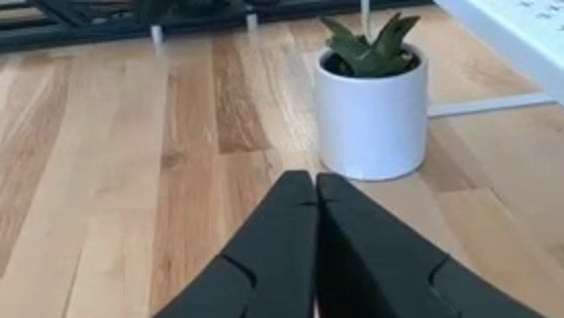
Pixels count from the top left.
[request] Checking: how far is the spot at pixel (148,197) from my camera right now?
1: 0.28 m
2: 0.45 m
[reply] 2
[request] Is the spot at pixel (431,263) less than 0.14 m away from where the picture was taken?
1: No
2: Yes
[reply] 2
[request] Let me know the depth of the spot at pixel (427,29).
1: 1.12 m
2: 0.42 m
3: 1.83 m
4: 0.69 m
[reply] 4
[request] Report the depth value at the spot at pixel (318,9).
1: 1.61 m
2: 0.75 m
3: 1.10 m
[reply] 2
